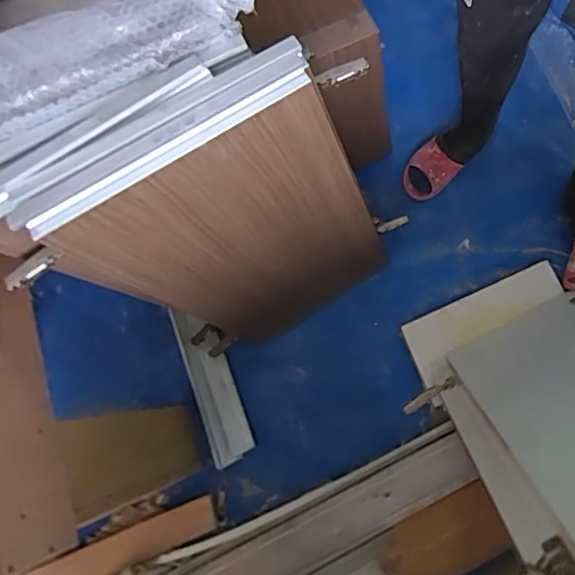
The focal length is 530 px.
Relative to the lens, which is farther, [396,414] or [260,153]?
[396,414]

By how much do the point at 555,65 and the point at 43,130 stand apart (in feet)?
4.105

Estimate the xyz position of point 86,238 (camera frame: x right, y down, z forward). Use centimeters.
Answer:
(-22.4, -6.7, 68.3)

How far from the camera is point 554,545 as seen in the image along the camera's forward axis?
535mm

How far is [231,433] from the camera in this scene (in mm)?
1269

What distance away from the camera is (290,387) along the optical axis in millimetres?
1266

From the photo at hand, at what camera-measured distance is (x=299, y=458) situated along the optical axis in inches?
48.83

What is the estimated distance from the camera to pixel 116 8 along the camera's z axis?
23.04 inches

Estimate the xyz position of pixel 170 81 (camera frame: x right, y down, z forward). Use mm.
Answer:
(-126, -230, 587)

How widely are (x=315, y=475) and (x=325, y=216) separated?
590 mm

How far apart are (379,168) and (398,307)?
13.51 inches

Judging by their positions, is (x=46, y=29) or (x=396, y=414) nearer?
(x=46, y=29)

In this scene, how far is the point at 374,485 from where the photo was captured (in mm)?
1105

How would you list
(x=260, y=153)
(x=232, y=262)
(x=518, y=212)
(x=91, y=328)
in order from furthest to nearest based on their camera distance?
(x=91, y=328)
(x=518, y=212)
(x=232, y=262)
(x=260, y=153)

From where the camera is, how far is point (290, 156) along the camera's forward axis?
28.14 inches

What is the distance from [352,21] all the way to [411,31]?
24.24 inches

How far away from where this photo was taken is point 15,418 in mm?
791

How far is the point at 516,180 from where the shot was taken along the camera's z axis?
121.0 cm

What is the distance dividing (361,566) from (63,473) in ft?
1.714

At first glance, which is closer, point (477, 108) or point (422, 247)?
point (477, 108)

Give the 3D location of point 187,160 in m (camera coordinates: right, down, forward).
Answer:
(-0.111, -0.151, 0.633)

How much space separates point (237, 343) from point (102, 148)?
71.1 centimetres

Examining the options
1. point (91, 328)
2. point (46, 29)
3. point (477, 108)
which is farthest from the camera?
point (91, 328)
